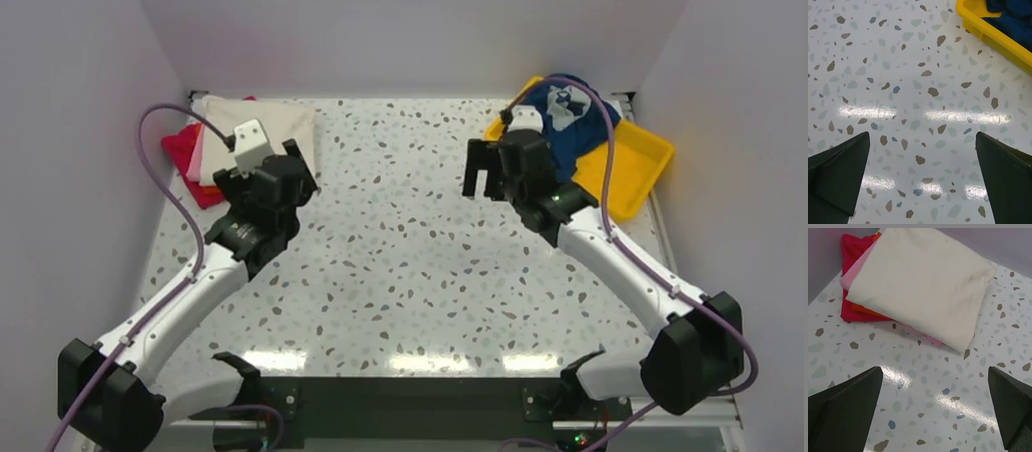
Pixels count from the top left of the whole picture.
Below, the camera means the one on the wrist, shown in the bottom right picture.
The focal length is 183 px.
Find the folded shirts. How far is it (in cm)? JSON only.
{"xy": [923, 279], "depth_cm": 34.3}
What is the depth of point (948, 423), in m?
0.34
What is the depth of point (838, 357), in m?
0.35
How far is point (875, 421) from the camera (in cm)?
32.0
